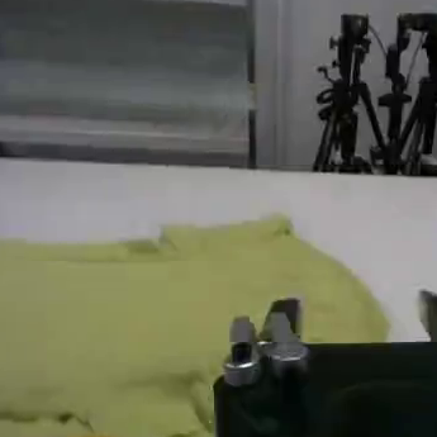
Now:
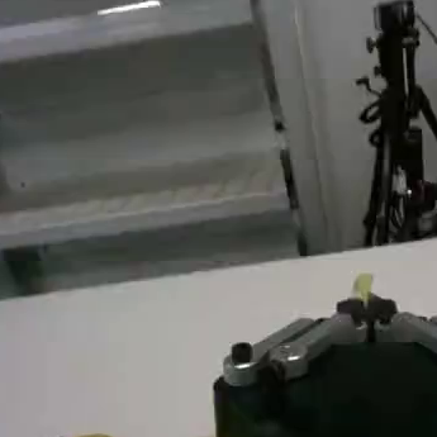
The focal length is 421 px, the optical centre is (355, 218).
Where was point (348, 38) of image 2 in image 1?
[318, 34]
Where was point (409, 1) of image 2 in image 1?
[364, 18]
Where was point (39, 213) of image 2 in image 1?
[31, 120]
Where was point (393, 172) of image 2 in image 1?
[332, 145]
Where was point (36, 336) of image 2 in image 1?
[79, 180]
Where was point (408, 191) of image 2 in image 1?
[341, 161]
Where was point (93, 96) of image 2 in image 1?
[90, 31]
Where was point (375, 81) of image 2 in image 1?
[332, 72]
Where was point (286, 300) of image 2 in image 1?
[241, 187]
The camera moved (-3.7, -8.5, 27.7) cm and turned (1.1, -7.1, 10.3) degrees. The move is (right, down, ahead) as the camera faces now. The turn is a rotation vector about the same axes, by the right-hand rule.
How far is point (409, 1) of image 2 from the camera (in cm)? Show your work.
In image 1: (364, 18)
Lens distortion: small
With the camera's turn undone = (364, 18) rotated by (-1.1, 7.1, -10.3) degrees = (381, 24)
Parallax in x = 381 - 409 = -28 px
Pixels from centre = 381 - 355 = 26 px
Depth = (focal length * move right - pixels from centre * move ahead) / parallax = (421 * (-3.7) - 26 * 27.7) / (-28) = (-1557.7 - 720.2) / (-28) = -2277.9 / (-28) = 81.4 cm
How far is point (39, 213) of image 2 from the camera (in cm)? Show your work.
In image 1: (31, 120)
Lens distortion: too large to triangulate
Depth by eye ≈ 98.6 cm
